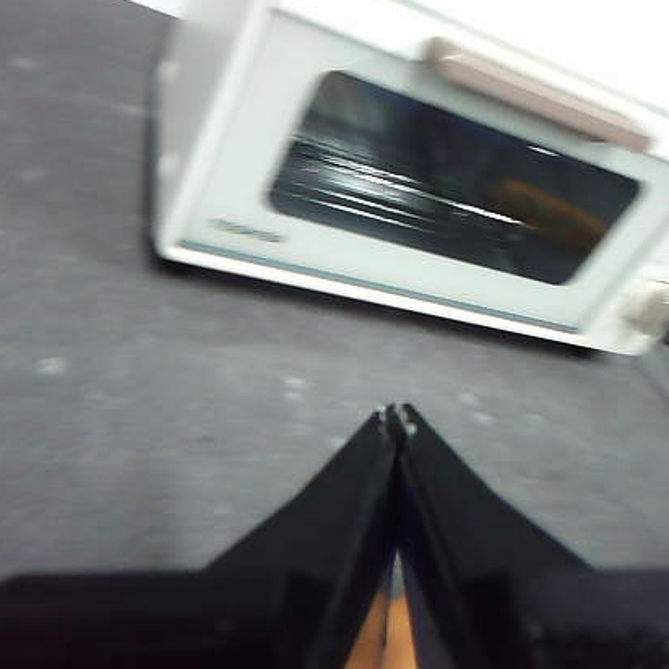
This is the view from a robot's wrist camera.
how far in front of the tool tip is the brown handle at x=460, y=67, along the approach Estimated 9 in.
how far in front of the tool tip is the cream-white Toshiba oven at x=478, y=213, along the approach Estimated 12 in.
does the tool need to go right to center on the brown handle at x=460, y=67 Yes
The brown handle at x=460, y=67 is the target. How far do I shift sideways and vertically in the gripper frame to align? You'd move 1 in to the right and 2 in up.
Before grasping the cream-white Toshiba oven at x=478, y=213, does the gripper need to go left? No
